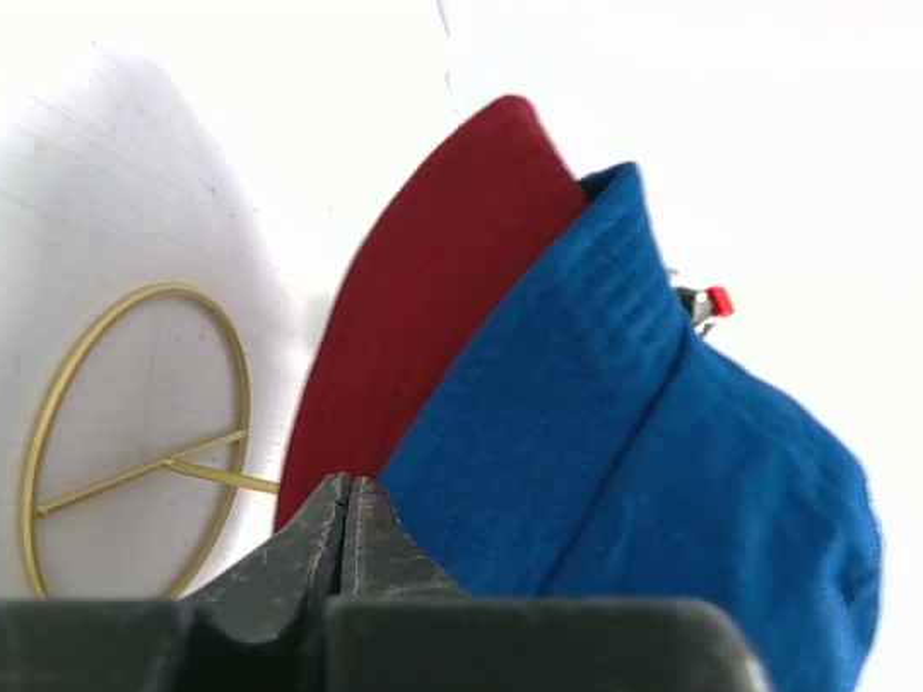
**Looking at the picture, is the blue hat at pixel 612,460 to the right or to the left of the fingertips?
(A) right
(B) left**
A

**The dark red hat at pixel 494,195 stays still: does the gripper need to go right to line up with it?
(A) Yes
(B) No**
A

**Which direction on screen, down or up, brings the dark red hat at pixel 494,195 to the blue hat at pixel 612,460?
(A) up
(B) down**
B

